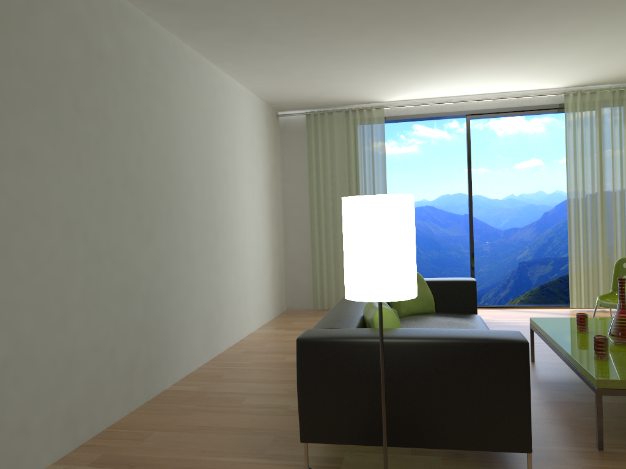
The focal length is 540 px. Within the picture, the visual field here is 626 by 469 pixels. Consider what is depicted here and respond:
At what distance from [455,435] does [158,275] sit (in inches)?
91.6

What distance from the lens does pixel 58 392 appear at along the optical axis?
9.01 ft

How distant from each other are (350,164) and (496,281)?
23.5ft

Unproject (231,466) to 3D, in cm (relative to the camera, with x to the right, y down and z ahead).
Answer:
(-39, 111, 259)

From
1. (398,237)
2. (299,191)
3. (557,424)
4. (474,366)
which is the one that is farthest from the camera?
(299,191)

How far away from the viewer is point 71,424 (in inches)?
112

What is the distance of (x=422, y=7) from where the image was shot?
12.5 feet

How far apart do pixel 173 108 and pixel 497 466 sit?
3235 millimetres

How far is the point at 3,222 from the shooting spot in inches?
95.4

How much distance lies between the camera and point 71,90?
2.92 m

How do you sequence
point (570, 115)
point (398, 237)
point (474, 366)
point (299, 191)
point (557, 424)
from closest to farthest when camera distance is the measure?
point (398, 237) < point (474, 366) < point (557, 424) < point (570, 115) < point (299, 191)

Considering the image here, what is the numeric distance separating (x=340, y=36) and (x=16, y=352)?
3.24 metres

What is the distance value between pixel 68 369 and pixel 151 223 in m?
1.21

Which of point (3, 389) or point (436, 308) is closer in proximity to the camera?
point (3, 389)

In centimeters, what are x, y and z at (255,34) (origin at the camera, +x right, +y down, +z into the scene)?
(-45, -156, 423)

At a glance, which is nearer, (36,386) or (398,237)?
(398,237)

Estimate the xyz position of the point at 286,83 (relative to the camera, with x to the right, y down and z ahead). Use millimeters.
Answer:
(-281, -1597, 5724)

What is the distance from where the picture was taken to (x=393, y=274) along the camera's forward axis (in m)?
2.00

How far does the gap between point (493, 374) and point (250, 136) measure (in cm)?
430

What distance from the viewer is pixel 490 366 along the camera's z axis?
2.29 meters

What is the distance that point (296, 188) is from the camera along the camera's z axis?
7212mm

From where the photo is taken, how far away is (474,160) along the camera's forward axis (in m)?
12.7

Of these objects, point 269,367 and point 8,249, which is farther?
point 269,367
